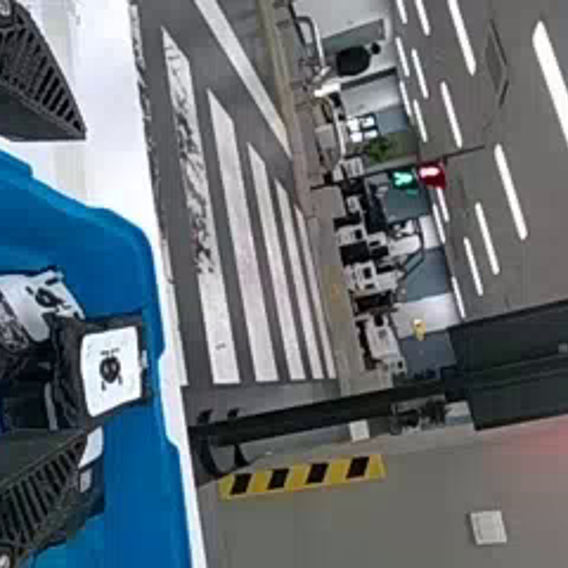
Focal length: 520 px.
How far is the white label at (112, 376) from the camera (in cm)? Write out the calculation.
Real span ≈ 5.3 cm
Edge pixels: (107, 333), (117, 406)
Apparent span = sqrt((117 - 107)^2 + (406 - 333)^2) = 74 px
Distance from the camera = focal length * real span / apparent span = 520 * 5.3 / 74 = 37.2 cm
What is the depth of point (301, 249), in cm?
617.2
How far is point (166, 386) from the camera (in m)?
0.617
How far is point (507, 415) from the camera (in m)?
1.607
